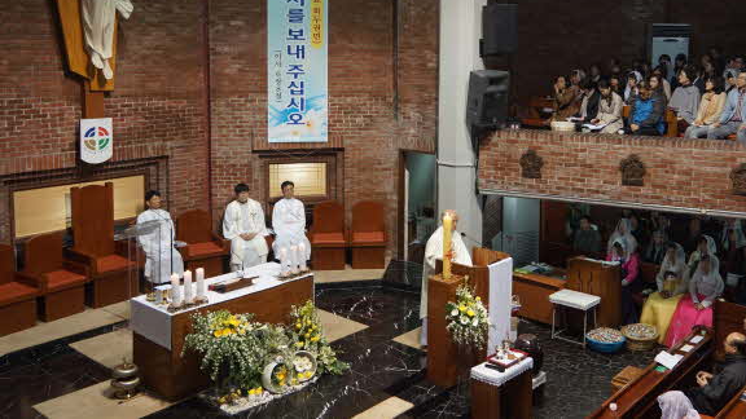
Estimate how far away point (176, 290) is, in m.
7.310
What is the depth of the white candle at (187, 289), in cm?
744.0
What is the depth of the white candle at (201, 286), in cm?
755.0
